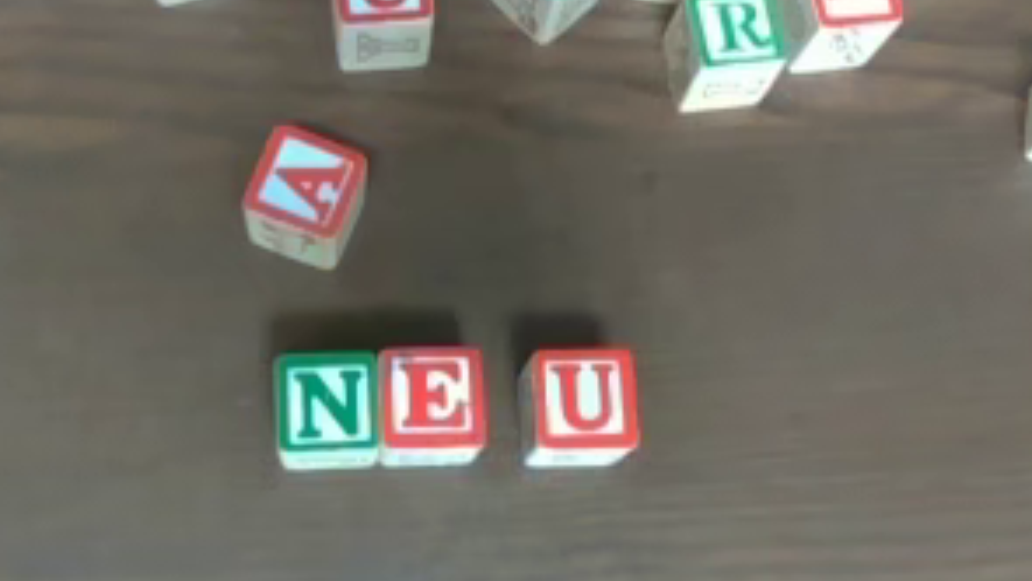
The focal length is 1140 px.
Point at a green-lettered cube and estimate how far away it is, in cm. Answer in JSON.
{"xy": [327, 379], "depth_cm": 32.9}
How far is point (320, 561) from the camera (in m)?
0.347
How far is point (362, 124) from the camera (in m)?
0.380
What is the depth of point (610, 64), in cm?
39.5
